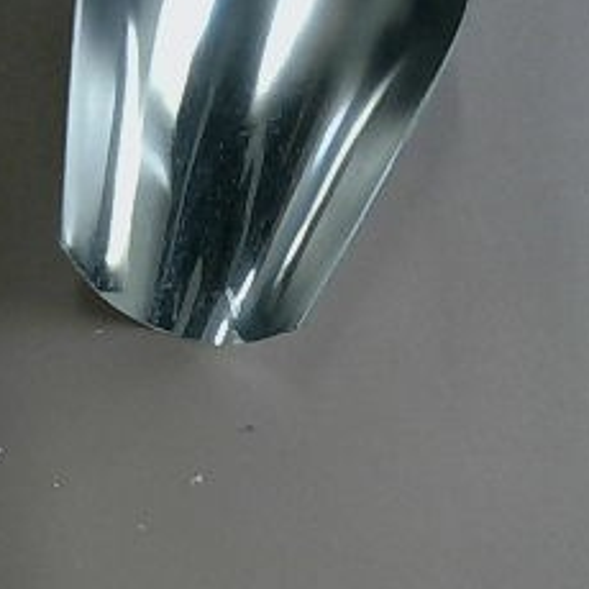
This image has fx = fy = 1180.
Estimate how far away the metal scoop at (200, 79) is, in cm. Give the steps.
True span ≈ 9.0 cm
Edge pixels: (73, 72), (426, 92)
Span in pixels = √((426 - 73)² + (92 - 72)²) = 354 px
Distance from the camera = focal length · true span / span in pixels = 1180 · 9.0 / 354 = 30.0 cm
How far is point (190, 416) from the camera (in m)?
0.338
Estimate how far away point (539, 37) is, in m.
0.338
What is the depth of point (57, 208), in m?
0.333
